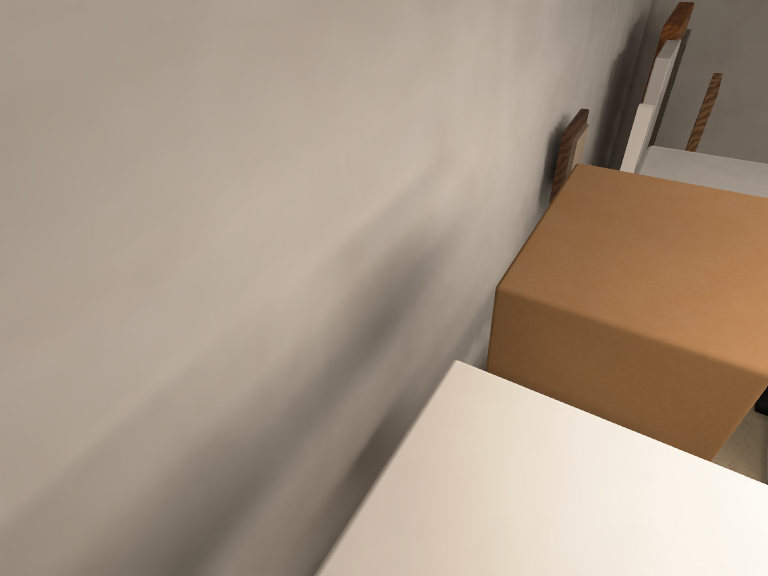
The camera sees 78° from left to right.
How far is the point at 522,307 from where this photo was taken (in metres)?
0.704

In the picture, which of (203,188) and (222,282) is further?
(222,282)

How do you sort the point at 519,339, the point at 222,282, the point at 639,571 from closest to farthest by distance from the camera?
1. the point at 639,571
2. the point at 222,282
3. the point at 519,339

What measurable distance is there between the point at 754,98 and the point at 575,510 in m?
4.496

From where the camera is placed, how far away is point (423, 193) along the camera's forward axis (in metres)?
1.169

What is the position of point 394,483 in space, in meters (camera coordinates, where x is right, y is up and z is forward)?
(0.010, -0.188, 0.458)

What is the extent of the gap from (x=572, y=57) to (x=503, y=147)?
78.5 cm

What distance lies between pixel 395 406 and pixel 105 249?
1089mm

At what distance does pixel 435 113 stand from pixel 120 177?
76.3 centimetres

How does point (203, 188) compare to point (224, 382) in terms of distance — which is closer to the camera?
point (203, 188)

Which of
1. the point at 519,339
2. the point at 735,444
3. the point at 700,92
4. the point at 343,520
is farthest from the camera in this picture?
the point at 700,92

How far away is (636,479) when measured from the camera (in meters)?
0.446

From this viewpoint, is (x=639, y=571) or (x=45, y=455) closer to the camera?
(x=639, y=571)

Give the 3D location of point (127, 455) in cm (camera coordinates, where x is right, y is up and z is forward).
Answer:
(-33.9, -22.1, 62.9)

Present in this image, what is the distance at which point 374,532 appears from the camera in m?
0.424

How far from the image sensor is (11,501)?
512 millimetres

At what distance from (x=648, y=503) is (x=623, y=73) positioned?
152.03 inches

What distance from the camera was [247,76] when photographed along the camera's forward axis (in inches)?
23.91

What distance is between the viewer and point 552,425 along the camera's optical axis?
0.494 metres

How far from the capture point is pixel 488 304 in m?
2.102

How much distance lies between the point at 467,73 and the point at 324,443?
37.86 inches

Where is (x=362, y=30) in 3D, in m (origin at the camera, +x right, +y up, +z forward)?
(-0.035, 0.420, 0.776)

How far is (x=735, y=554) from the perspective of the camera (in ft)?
1.292
